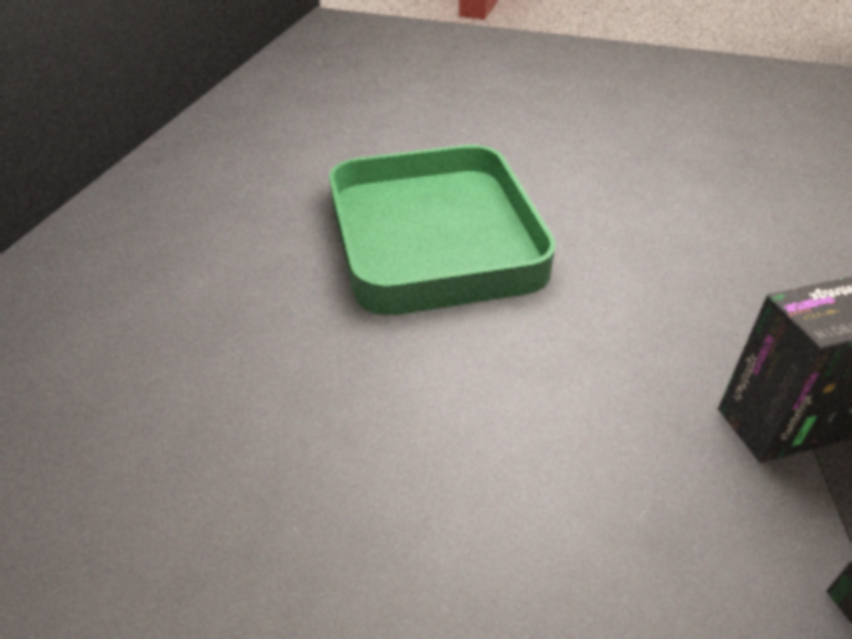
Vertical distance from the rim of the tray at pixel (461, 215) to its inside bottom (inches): 1
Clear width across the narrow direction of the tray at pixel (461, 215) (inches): 6
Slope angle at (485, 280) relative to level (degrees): 89
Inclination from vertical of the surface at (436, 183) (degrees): 89
